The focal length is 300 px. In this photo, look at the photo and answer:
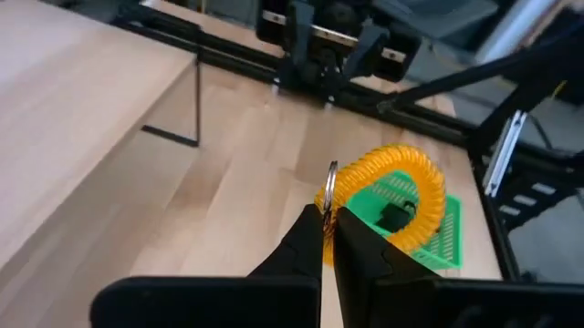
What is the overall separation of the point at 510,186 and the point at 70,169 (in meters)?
0.775

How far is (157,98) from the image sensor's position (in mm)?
311

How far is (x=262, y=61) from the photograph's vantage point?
2.121ft

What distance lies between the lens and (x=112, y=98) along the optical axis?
294 mm

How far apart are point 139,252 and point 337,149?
368mm

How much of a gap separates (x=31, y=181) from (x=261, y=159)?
0.317 metres

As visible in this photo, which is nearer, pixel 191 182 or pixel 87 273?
pixel 87 273

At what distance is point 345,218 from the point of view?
94mm

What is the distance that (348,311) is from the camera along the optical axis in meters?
0.077

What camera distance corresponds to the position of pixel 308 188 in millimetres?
486

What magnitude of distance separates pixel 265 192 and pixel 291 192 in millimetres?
41

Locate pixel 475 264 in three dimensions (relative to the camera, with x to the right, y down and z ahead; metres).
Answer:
(0.283, 0.150, 0.456)

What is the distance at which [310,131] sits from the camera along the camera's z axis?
580 millimetres

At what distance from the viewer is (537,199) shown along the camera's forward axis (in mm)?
648

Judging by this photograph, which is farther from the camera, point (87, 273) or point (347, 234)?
point (87, 273)

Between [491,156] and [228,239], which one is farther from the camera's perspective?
[491,156]

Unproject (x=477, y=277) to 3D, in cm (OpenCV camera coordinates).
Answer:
(27.7, 16.5, 44.3)
